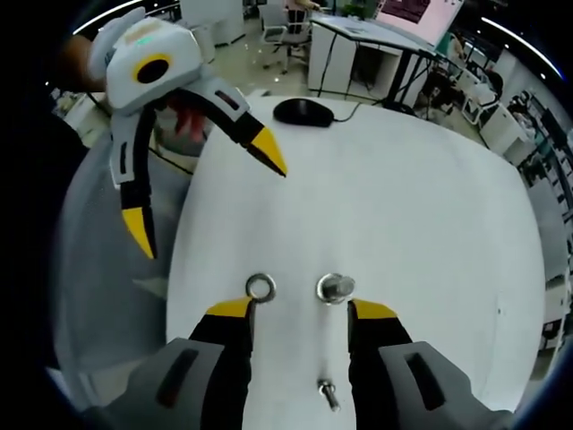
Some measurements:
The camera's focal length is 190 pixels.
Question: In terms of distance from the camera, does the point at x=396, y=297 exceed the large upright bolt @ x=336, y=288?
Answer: yes

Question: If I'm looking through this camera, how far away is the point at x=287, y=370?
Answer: 16.9cm

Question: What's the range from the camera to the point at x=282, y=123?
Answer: 32.2cm

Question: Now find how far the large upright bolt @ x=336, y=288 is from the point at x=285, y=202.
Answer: 14.0cm

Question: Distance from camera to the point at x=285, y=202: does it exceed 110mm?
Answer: yes

